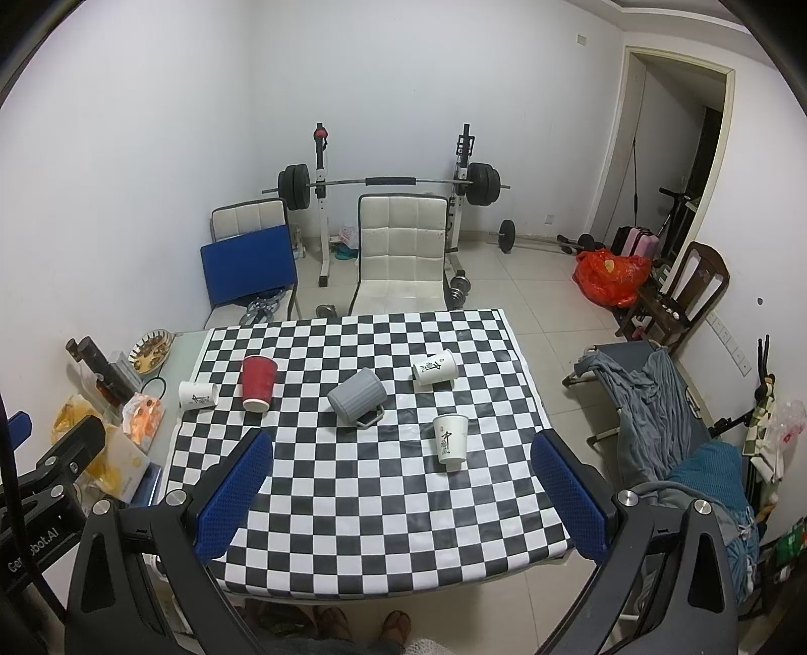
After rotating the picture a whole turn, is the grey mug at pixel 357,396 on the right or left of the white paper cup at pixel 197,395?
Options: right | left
right
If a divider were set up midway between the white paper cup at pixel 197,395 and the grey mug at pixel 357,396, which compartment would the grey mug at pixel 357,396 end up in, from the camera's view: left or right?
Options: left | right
right
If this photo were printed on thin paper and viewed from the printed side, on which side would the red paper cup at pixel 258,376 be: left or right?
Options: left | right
left
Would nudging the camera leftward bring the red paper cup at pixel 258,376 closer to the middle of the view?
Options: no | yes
yes
